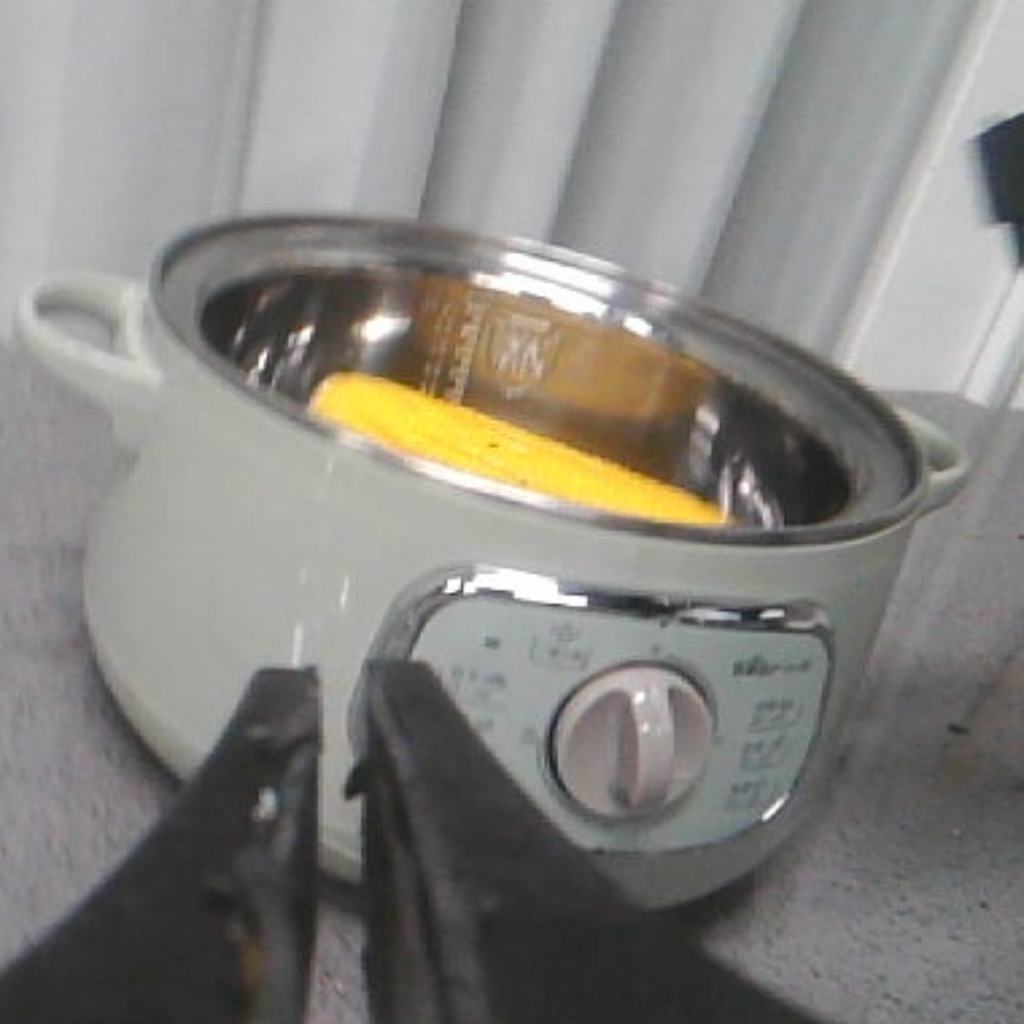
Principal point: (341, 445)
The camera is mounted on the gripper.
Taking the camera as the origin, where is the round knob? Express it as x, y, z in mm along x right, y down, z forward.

[69, 71, 317]

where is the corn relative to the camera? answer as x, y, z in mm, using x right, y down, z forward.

[31, -5, 447]

